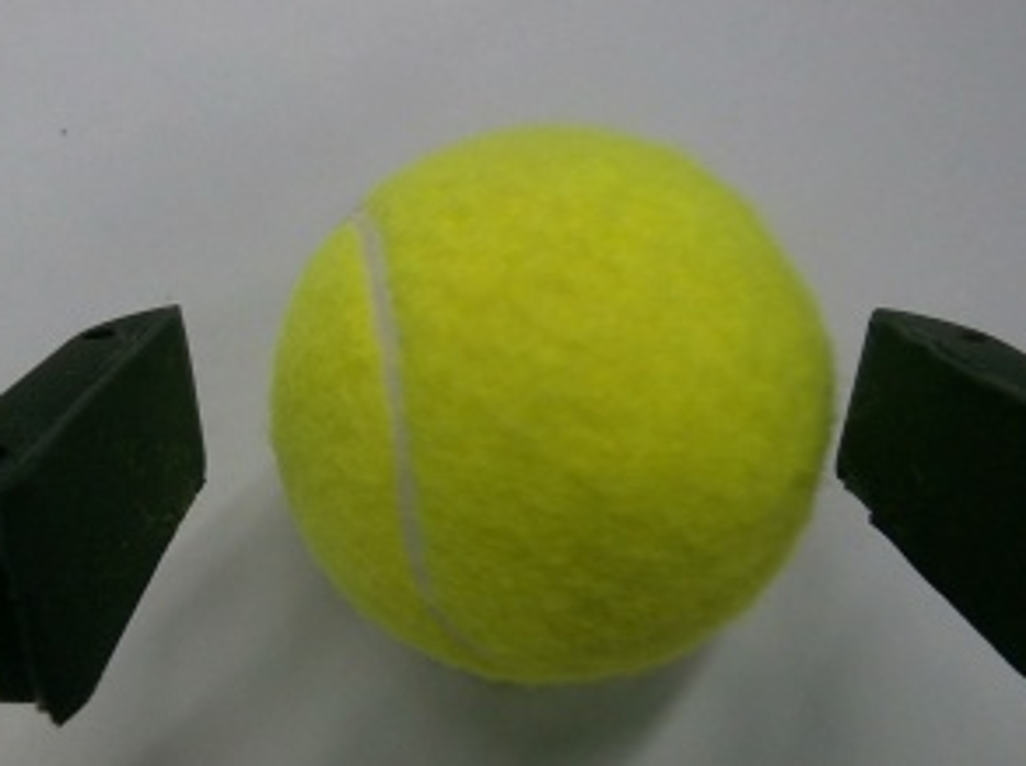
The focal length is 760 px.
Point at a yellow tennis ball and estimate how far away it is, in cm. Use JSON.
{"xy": [555, 403], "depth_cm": 6.7}
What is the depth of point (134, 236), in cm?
14.2
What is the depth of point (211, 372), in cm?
13.1
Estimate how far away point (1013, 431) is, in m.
0.07
